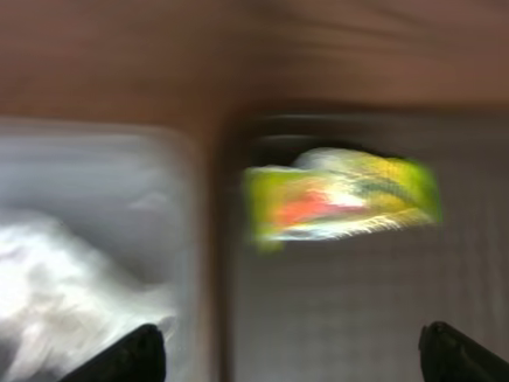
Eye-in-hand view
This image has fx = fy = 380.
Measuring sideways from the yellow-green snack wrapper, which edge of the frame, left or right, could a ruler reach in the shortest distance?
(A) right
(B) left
A
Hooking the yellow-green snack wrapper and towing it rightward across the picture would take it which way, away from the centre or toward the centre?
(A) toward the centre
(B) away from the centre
B
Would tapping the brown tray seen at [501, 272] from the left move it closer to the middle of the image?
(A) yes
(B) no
B
